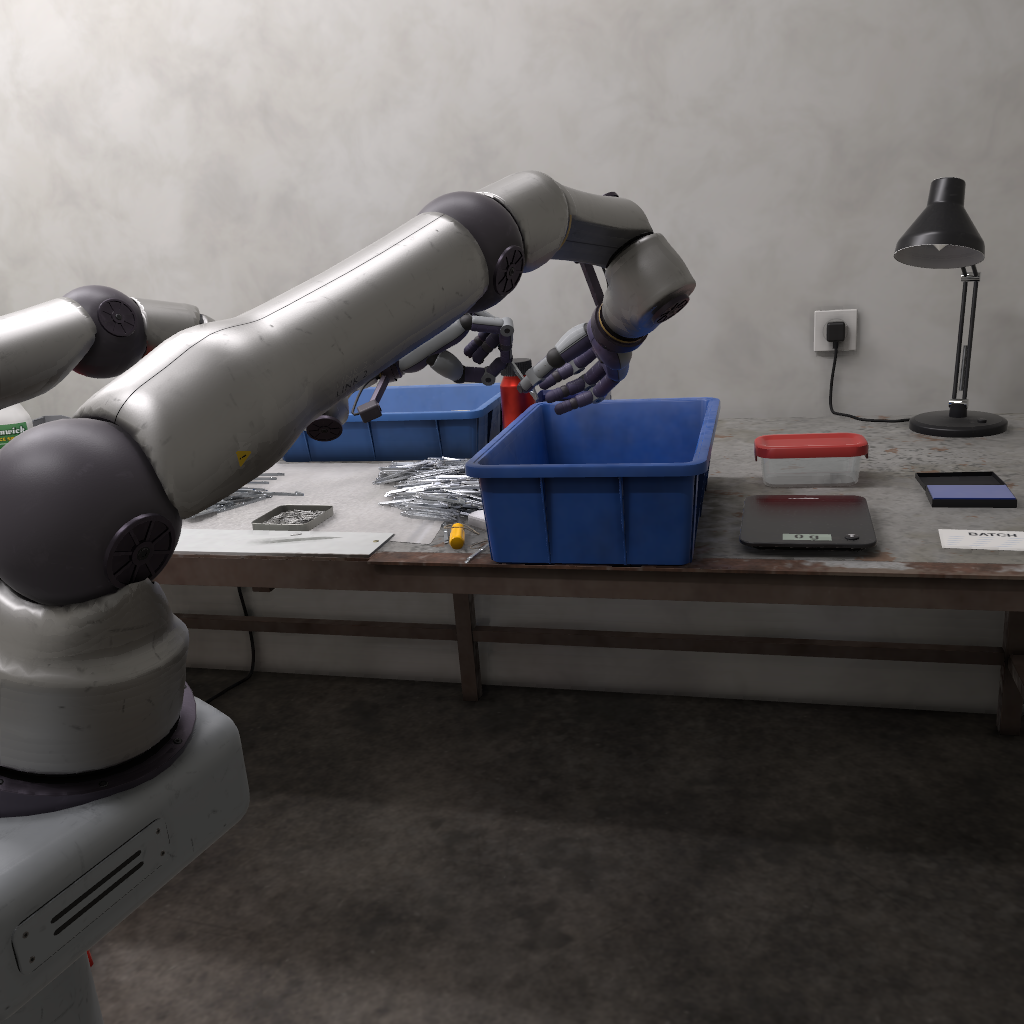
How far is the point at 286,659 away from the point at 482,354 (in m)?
1.60

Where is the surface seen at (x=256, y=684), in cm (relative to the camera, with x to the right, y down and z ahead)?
(-67.7, 45.7, 257.5)

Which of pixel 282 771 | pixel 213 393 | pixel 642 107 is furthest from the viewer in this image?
pixel 282 771

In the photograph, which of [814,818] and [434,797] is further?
[434,797]

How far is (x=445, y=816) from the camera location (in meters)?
1.94

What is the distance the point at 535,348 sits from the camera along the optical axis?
2.18 m

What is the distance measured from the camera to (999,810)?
5.988ft

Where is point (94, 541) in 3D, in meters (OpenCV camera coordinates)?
(-0.227, 0.016, 0.528)

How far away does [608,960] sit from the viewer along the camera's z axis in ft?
5.03

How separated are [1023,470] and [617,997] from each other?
40.51 inches

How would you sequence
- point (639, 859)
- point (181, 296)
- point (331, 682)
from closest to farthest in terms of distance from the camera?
point (639, 859) < point (181, 296) < point (331, 682)

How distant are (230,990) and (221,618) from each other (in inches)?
45.35

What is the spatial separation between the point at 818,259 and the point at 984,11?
0.51 m

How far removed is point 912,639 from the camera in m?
2.16

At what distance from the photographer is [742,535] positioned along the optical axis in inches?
50.38

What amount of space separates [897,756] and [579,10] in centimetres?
165.9

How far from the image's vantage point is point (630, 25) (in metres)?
1.94

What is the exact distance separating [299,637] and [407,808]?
0.75 metres

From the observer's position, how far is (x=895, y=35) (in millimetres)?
1823

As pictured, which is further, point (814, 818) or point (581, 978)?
point (814, 818)

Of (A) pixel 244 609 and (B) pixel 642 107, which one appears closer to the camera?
(B) pixel 642 107

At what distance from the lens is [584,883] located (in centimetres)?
171.3

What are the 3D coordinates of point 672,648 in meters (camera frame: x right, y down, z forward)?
(0.366, 0.312, 2.217)
